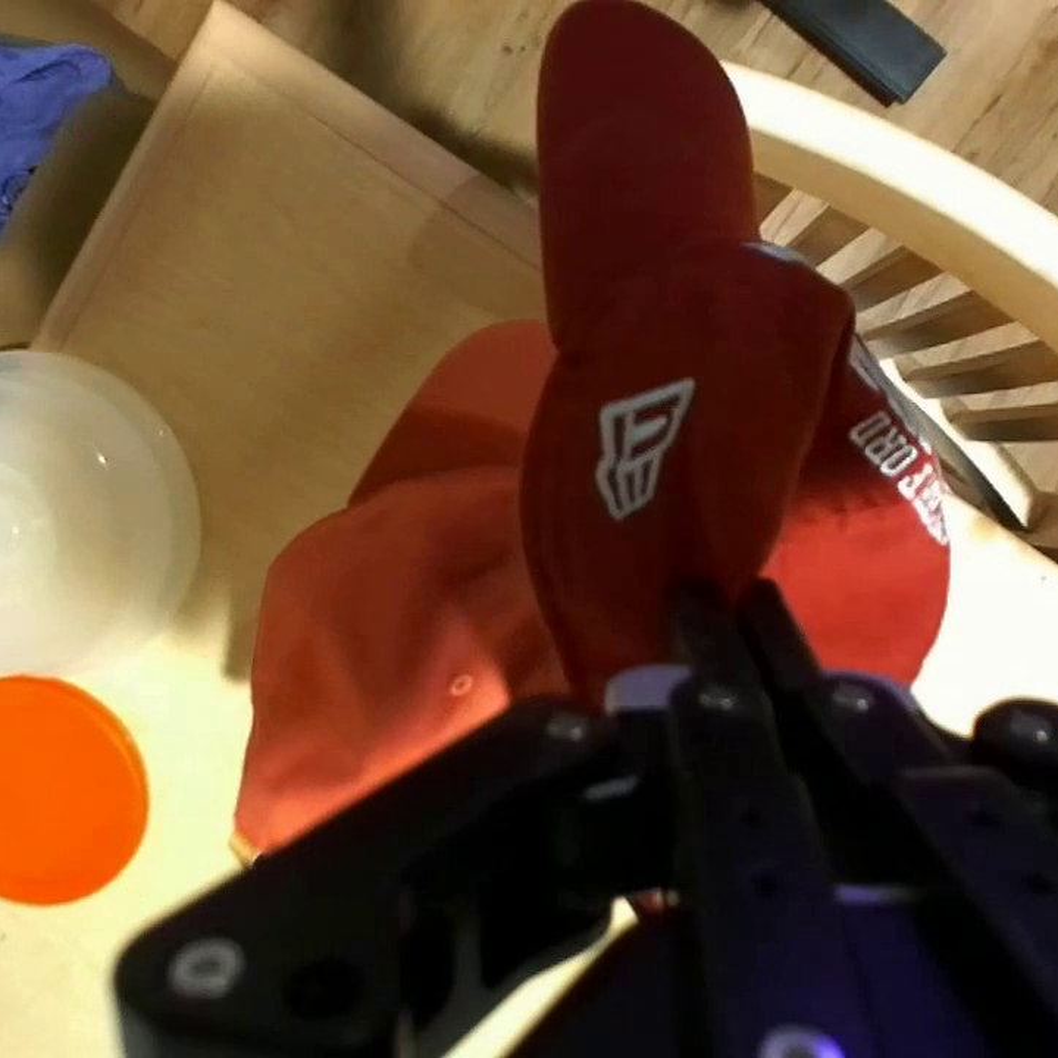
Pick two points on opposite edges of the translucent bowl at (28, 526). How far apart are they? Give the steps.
Real size ≈ 19.0 cm
Edges: (28, 351), (28, 672)
Apparent size = 672 - 351 = 321 px
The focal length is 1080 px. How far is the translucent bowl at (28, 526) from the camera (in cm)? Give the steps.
Distance from the camera = focal length × real size / apparent size = 1080 × 19.0 / 321 = 63.9 cm
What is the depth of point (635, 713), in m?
0.133
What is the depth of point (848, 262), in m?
0.699
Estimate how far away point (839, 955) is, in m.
0.078
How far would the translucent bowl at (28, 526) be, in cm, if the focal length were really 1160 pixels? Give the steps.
Distance from the camera = focal length × real size / apparent size = 1160 × 19.0 / 321 = 68.7 cm
